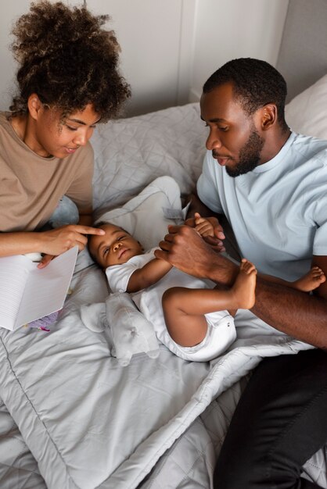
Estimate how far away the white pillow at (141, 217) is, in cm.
174.8
